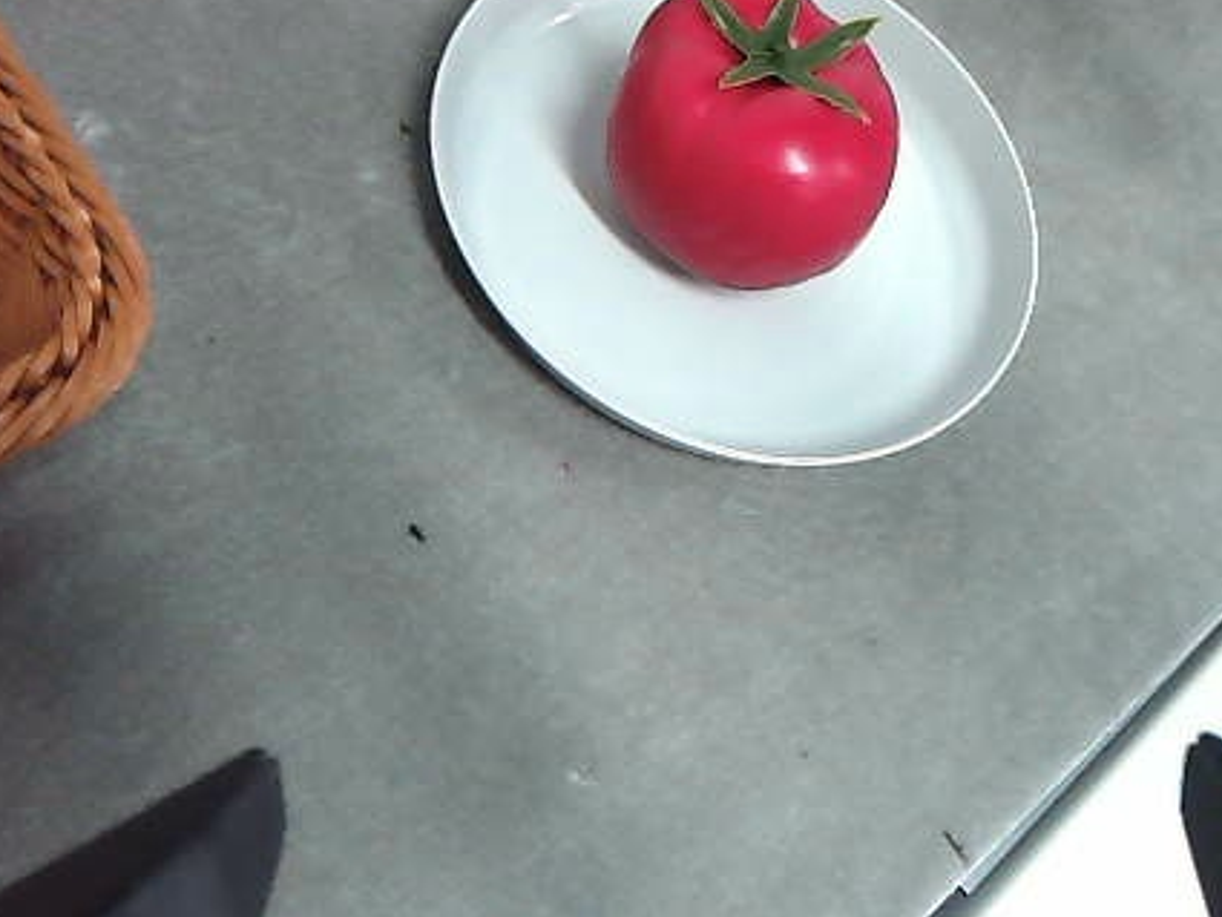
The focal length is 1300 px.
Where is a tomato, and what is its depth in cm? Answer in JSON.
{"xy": [751, 162], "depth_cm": 33.0}
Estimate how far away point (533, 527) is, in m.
0.337
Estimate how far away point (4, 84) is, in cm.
26.7
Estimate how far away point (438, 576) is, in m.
0.324
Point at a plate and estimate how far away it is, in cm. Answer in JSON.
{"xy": [846, 363], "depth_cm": 38.7}
